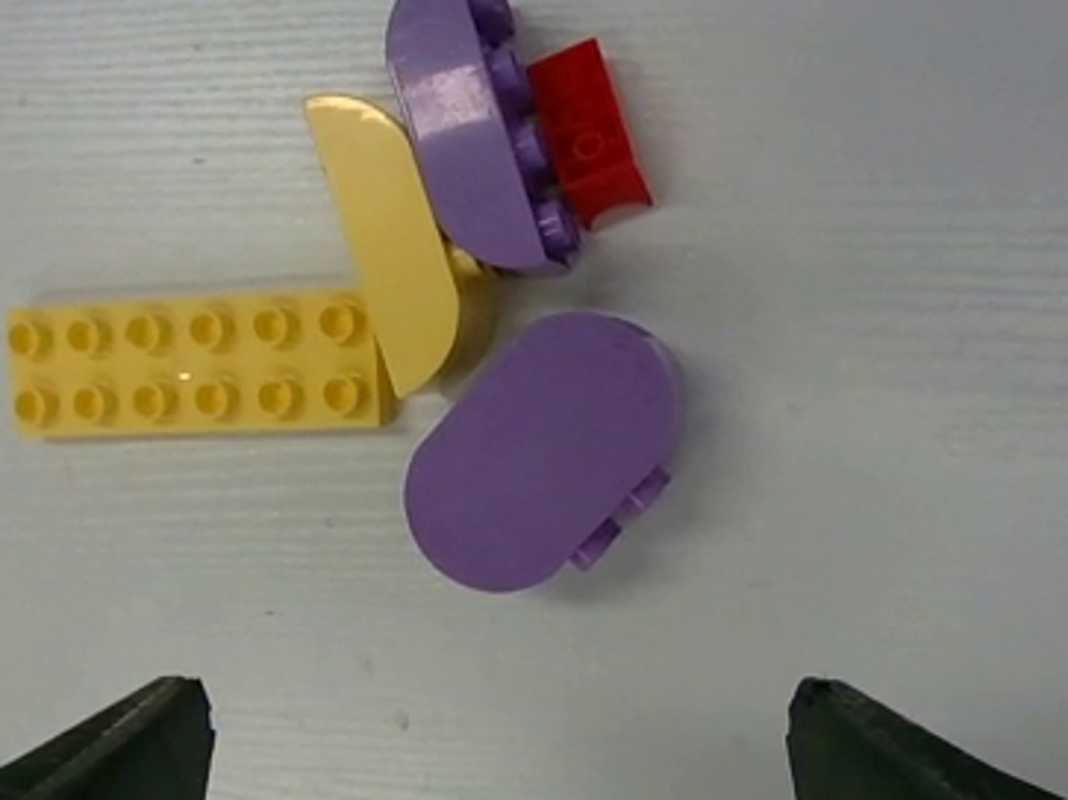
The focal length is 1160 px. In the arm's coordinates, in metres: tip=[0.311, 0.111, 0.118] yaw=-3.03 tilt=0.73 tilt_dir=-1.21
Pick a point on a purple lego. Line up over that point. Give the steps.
Purple lego: pixel (551, 451)
Going straight down, the gripper lands at: (615, 558)
Offset right in the image ≈ -0.009 m
Offset up in the image ≈ 0.026 m
Image right, in the arm's axes = (cos(yaw), sin(yaw)) = (cos(-3.03), sin(-3.03)) = (-0.994, -0.111)
Image up, in the arm's axes = (-sin(yaw), cos(yaw)) = (0.111, -0.994)
Move = offset right * image right + offset up * image up = -0.009 * (-0.994, -0.111) + 0.026 * (0.111, -0.994) = (0.012, -0.025) m
Goal = tip + move = (0.311, 0.111) + (0.012, -0.025) = (0.323, 0.086) m
Distance to move = sqrt(0.012^2 + (-0.025)^2) = 0.028 m
Lined up already (within 0.02 m)? 0.028 >= 0.02, so no
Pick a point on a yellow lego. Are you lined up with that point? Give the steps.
Yellow lego: pixel (245, 363)
Going straight down, the gripper lands at: (615, 558)
Offset right in the image ≈ -0.084 m
Offset up in the image ≈ 0.045 m
Image right, in the arm's axes = (cos(yaw), sin(yaw)) = (cos(-3.03), sin(-3.03)) = (-0.994, -0.111)
Image up, in the arm's axes = (-sin(yaw), cos(yaw)) = (0.111, -0.994)
Move = offset right * image right + offset up * image up = -0.084 * (-0.994, -0.111) + 0.045 * (0.111, -0.994) = (0.088, -0.035) m
Goal = tip + move = (0.311, 0.111) + (0.088, -0.035) = (0.399, 0.076) m
Distance to move = sqrt(0.088^2 + (-0.035)^2) = 0.095 m
Lined up (within 0.02 m)? 0.095 >= 0.02, so no
